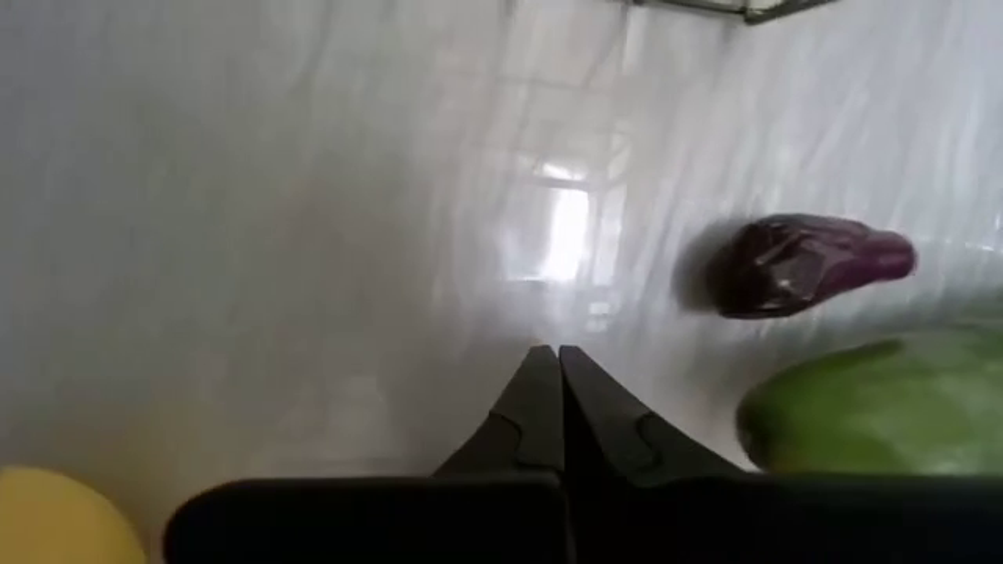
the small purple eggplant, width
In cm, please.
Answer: 2.1 cm.
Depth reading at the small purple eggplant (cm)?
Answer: 11.5 cm.
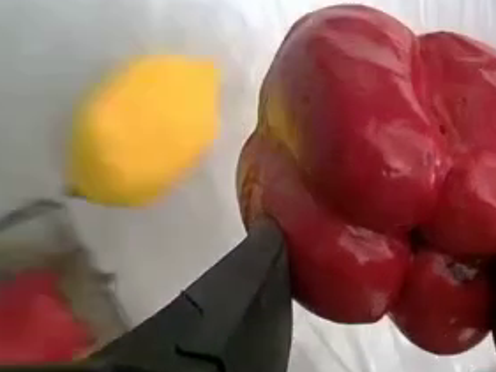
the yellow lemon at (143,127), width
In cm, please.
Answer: 5.5 cm.
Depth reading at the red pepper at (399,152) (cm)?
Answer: 9.4 cm.
